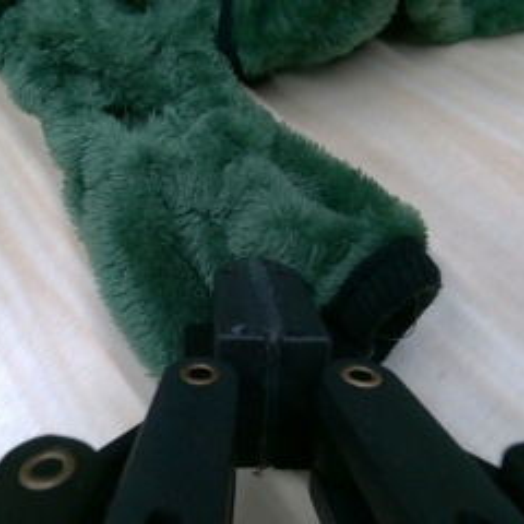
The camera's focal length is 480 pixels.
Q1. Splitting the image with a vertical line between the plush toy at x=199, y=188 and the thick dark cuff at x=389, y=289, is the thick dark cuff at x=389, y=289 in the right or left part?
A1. Right

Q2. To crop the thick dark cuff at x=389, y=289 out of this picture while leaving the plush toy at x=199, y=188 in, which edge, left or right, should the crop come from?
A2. Right

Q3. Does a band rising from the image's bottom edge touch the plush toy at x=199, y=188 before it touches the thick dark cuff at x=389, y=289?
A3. No

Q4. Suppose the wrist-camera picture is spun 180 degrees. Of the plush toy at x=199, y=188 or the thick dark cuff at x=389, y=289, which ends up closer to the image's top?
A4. The thick dark cuff

